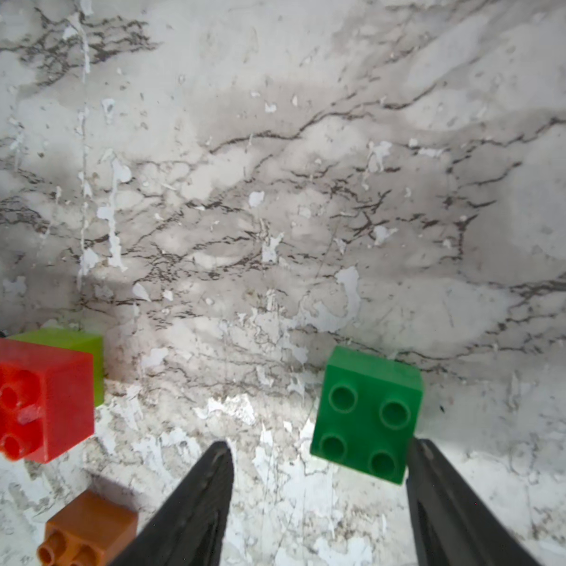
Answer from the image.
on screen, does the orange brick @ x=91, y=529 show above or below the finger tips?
In the photo, the orange brick @ x=91, y=529 is below the finger tips.
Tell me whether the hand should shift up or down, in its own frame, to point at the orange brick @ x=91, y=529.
In the gripper's own frame, pointing straight at the orange brick @ x=91, y=529 requires the gripper to move down.
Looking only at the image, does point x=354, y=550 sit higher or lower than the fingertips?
In the image, point x=354, y=550 appears lower than the fingertips.
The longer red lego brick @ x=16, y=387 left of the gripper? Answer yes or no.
yes
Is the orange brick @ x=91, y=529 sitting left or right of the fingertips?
Aligning the TCP with the orange brick @ x=91, y=529 requires a shift to the left.
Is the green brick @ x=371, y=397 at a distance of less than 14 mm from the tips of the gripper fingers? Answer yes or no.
no
